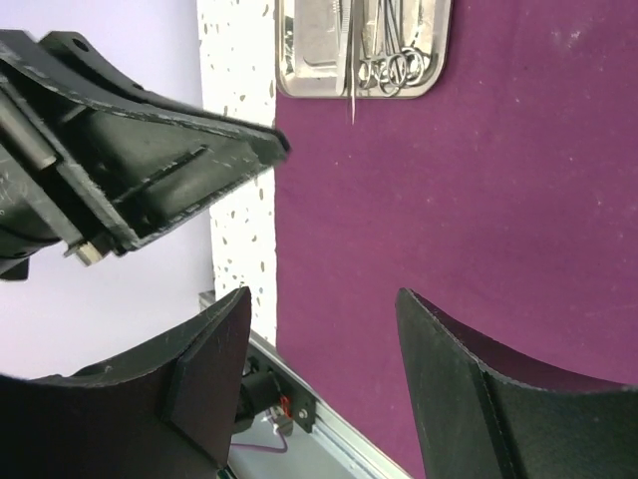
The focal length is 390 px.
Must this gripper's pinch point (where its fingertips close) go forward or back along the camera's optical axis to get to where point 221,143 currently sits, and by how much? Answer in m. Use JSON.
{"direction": "forward", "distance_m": 0.030}

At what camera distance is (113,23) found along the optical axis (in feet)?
2.007

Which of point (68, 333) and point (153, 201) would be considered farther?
point (68, 333)

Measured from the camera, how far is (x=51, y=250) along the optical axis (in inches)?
25.40

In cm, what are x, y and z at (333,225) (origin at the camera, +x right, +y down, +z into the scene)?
(0.8, -2.5, 48.3)

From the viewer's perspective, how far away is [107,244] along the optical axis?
18.0 cm

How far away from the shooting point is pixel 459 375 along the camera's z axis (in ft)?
0.257

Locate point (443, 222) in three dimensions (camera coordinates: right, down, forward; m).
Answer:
(0.108, -0.022, 0.366)

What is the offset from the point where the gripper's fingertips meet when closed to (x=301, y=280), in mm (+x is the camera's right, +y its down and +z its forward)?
(-35, 32, 410)

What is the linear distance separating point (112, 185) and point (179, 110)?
0.153 ft

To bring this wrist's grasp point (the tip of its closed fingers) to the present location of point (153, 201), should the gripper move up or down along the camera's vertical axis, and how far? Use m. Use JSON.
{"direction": "up", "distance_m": 0.040}

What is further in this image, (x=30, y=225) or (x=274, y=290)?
(x=274, y=290)

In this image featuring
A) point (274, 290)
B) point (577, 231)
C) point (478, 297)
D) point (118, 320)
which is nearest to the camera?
point (577, 231)

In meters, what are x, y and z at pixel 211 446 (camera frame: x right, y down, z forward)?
(-0.028, 0.050, 0.096)

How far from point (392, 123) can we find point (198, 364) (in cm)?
34.8

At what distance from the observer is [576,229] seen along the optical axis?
0.930 ft

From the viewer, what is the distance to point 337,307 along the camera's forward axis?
51.0 centimetres

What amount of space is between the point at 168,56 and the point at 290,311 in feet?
1.602

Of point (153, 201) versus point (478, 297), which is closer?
point (153, 201)

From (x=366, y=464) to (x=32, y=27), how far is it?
30.29 inches

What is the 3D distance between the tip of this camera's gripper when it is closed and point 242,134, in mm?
82

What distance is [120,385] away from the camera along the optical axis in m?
0.055

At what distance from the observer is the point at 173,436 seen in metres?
0.073

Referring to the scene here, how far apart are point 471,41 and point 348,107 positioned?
0.483 ft

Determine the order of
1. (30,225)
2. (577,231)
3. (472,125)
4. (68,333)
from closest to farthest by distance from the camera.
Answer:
(30,225) → (577,231) → (472,125) → (68,333)

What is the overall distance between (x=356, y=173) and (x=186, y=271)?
52.1 centimetres

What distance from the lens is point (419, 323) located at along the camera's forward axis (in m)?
0.110
